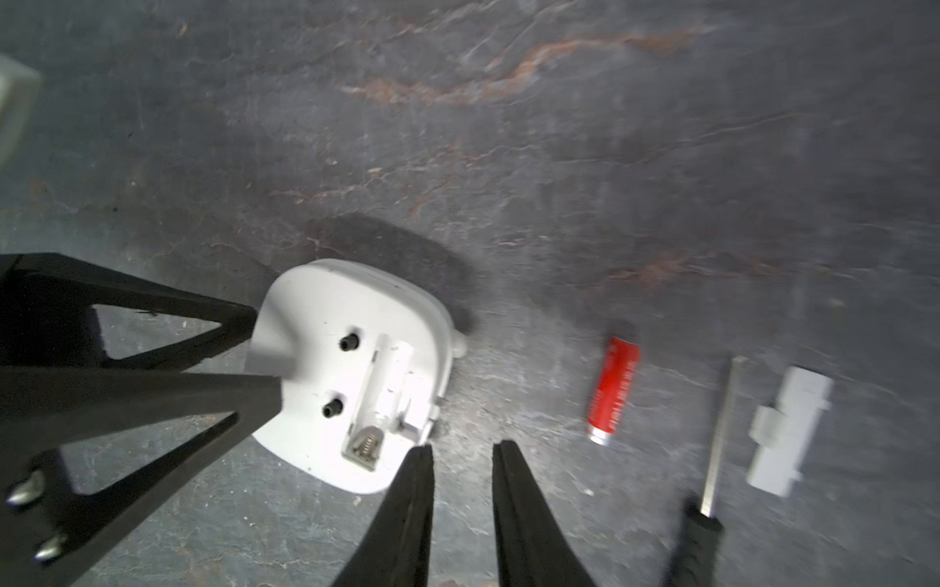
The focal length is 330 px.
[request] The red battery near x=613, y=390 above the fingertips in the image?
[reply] Yes.
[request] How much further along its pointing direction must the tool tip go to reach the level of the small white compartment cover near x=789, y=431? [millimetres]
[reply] Approx. 49 mm.
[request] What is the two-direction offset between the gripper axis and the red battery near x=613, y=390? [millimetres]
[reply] The in-plane displacement from the gripper axis to the red battery near x=613, y=390 amounts to 70 mm right and 23 mm down.
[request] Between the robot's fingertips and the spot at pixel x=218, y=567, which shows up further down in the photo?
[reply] The spot at pixel x=218, y=567 is further down in the photo.
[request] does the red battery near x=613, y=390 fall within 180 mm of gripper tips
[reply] yes
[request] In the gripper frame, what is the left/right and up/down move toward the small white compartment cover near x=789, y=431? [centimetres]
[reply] The gripper should go 15.4 cm right and 4.0 cm down.
